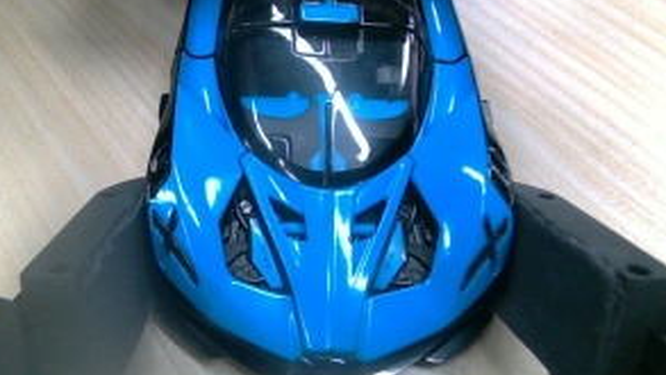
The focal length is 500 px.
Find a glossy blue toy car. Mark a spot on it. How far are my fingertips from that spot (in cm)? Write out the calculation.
Where the fingertips would meet: at (315, 210), depth ≈ 11.2 cm
Glossy blue toy car: at (328, 185), depth ≈ 7.7 cm
Ahead = object depth - fingertip depth = 7.7 - 11.2 = -3.5 cm
Right of the fingertips ≈ -0.1 cm
Down from the fingertips ≈ -0.6 cm
Distance = sqrt(ahead^2 + right^2 + down^2) = sqrt((-3.5)^2 + (-0.1)^2 + (-0.6)^2) = 3.6 cm
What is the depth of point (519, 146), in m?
0.123
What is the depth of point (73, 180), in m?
0.119
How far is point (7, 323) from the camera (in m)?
0.058
